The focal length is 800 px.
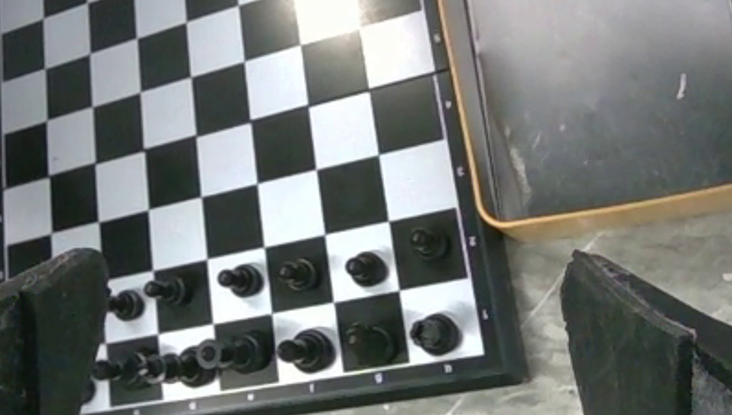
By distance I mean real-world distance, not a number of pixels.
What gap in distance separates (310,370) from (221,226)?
0.278 ft

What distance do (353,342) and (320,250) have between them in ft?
0.182

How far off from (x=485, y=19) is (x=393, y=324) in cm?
14.9

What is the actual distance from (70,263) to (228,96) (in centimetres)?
27.8

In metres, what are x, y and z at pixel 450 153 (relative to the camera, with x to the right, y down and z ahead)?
(0.038, -0.025, 0.358)

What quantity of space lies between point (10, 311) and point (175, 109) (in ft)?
1.027

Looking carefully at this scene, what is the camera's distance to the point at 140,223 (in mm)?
409

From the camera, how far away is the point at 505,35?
37.1 centimetres

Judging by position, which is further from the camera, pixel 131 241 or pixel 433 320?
pixel 131 241

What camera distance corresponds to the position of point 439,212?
35.5 cm

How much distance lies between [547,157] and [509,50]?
0.178 feet

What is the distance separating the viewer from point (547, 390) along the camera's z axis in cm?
34.3

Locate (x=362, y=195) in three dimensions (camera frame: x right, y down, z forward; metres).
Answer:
(-0.002, -0.006, 0.369)

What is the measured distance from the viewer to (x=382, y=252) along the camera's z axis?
36.2 centimetres

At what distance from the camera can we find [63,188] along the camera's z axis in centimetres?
43.1

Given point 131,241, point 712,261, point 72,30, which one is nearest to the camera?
point 712,261

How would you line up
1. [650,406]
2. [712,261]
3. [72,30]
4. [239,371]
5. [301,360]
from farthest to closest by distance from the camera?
[72,30] > [239,371] > [301,360] > [712,261] > [650,406]

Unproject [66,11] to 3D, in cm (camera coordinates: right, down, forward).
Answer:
(-17.2, -11.2, 45.0)

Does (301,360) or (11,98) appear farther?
(11,98)

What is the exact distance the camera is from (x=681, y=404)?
0.094 meters

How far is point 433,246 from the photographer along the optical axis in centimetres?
34.5

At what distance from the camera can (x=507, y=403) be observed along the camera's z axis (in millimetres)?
348

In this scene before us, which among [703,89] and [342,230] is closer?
[703,89]
